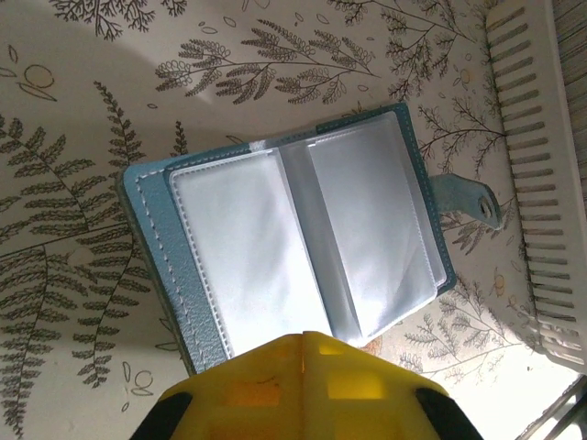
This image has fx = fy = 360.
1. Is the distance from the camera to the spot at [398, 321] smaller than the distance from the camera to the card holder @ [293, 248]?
No.
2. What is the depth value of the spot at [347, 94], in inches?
6.8
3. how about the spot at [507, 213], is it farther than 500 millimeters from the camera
No.
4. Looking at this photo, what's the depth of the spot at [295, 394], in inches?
2.5
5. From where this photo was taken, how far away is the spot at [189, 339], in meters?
0.118
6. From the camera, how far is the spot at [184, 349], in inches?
4.7
